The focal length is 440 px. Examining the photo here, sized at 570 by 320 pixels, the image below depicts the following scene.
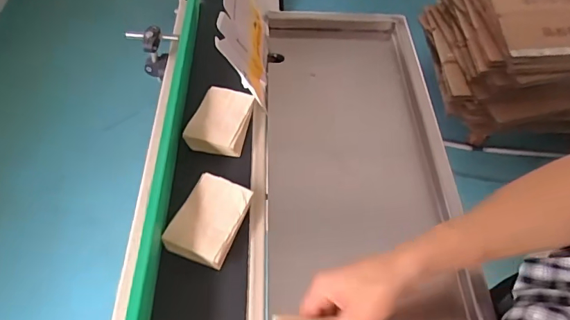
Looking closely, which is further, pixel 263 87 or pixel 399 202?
pixel 399 202

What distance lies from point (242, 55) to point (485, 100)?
116.2cm

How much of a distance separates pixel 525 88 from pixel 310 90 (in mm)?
991

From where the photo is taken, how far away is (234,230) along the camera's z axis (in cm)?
53.0

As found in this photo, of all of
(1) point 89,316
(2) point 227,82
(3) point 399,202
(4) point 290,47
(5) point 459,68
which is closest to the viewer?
(4) point 290,47

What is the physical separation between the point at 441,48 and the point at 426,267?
1687 mm

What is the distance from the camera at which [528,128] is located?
1750 millimetres

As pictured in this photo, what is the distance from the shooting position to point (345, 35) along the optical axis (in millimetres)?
834

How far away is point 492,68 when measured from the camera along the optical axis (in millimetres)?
1581

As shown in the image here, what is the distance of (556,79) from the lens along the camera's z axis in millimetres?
1528

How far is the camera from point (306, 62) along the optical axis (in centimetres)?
85.5

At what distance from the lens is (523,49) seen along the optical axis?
1.48 metres

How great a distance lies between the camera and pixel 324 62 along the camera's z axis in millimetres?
862

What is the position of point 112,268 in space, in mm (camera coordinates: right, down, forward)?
(-904, 569, 2307)

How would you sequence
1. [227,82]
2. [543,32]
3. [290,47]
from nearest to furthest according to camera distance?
[290,47], [227,82], [543,32]

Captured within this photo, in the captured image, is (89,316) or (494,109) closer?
(494,109)

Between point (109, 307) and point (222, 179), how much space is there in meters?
2.05

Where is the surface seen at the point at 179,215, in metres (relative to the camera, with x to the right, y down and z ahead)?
(-0.128, 0.067, 0.531)

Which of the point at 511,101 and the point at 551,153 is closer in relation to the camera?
the point at 511,101

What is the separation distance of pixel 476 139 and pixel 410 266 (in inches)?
59.73

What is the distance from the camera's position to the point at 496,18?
1.56 m

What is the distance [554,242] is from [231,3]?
501 mm

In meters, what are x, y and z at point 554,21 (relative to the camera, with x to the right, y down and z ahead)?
(0.930, -0.478, 1.518)
